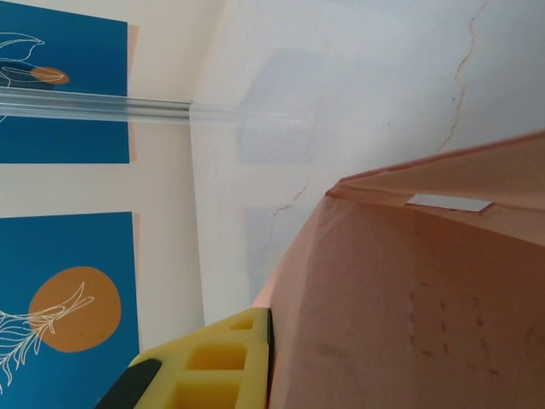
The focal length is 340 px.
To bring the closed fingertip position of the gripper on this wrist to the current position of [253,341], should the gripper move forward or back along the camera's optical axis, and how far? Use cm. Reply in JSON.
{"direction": "back", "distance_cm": 2.3}

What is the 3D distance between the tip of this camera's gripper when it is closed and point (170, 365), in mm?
38

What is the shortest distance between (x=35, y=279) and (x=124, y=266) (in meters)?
0.157

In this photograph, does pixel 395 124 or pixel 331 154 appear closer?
pixel 395 124

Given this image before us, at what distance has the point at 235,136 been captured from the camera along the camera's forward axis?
0.448 meters

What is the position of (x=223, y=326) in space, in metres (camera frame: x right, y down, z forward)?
(-0.011, 0.029, 0.078)

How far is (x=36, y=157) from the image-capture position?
0.665 m

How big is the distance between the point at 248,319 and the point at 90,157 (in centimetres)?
73.7

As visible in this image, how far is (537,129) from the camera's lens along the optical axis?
12.2cm

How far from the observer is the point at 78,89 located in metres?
0.665

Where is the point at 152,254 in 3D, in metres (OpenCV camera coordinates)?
(-0.253, 0.107, 0.716)

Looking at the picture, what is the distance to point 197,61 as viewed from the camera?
609 millimetres

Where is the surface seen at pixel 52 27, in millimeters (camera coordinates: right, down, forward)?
(-326, -264, 495)

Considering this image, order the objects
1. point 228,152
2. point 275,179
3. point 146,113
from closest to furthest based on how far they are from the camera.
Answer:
point 275,179 → point 228,152 → point 146,113

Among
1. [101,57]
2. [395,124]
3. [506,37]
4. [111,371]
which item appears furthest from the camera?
[111,371]

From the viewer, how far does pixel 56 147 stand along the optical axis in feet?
2.238

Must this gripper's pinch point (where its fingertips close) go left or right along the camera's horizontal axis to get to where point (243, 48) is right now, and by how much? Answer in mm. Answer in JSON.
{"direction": "left", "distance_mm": 34}

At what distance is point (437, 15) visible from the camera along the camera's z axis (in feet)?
0.521

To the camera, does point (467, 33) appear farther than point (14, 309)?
No

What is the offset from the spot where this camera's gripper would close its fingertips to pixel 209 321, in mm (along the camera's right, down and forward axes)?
(-119, 190, 543)

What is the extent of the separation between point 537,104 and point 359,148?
10.2cm

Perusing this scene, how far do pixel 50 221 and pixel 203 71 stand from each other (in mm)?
419

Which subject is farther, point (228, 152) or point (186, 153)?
point (186, 153)

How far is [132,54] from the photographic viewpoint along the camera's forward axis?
0.573 metres

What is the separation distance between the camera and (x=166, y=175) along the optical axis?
75.5cm

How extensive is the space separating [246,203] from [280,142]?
119 mm

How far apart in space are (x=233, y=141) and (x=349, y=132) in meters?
0.257
